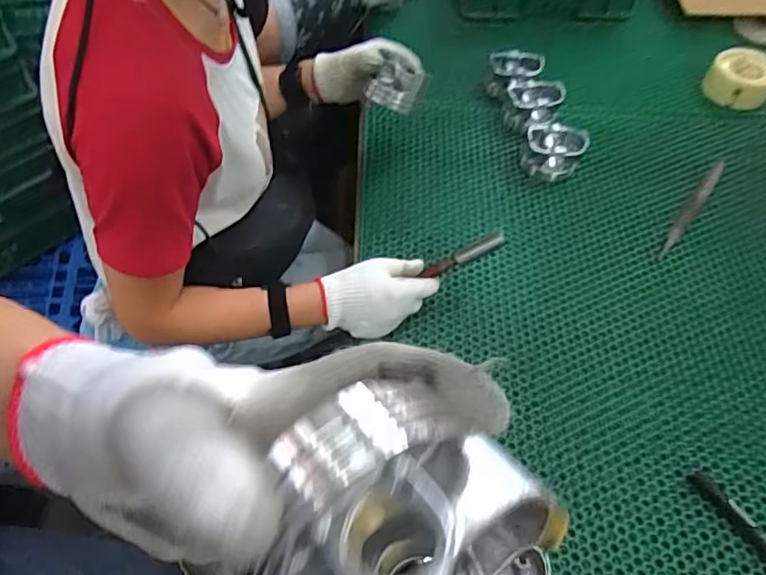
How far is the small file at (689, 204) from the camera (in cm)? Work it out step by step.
Endpoints: (724, 160), (658, 258)
Actual size ≈ 16.7 cm
Size in pixels = √((724 − 658)² + (258 − 160)²) = 118 px
Focal length ≈ 570 px
Distance from the camera = focal length × actual size ÷ size in pixels = 570 × 16.7 ÷ 118 = 80.7 cm
